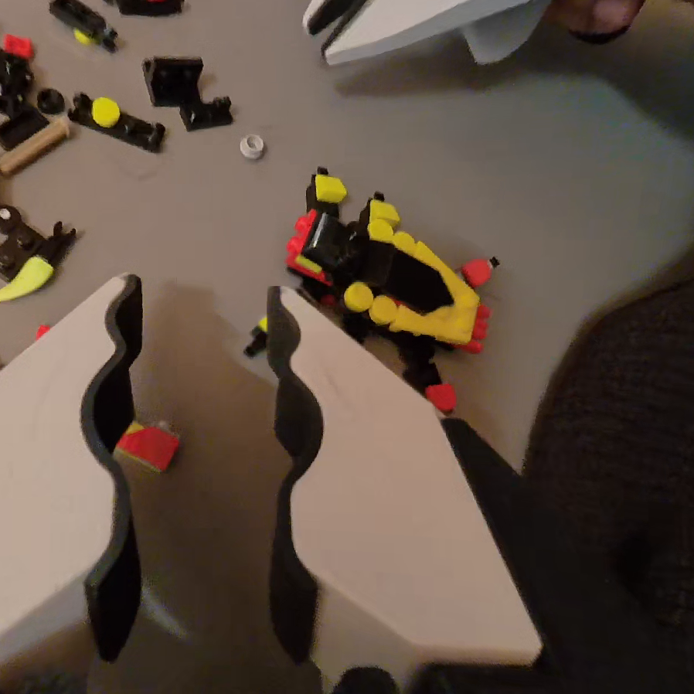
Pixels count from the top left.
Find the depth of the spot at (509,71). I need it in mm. It's 282 millimeters away.
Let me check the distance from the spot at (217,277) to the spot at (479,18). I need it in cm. 11.8 centimeters
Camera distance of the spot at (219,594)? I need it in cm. 15.1 centimeters or so.
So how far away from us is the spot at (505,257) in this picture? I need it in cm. Its depth is about 24.2 centimeters.
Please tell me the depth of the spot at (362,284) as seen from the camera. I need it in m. Approximately 0.180 meters.
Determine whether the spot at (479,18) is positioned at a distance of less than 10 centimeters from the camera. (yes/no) no
